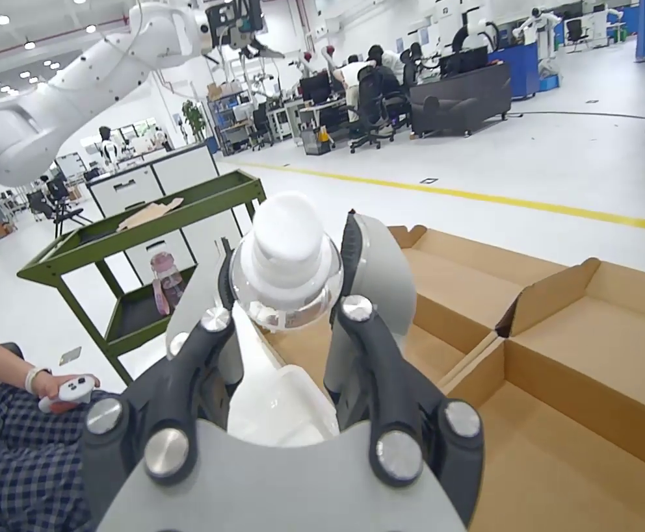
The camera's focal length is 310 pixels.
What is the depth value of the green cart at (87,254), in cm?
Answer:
79.9
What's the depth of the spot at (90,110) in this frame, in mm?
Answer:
500
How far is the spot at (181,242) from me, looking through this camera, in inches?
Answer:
84.3
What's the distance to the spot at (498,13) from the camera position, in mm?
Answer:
5195
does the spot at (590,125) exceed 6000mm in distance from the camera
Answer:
no
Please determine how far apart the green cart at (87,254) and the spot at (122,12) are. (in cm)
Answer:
808.6
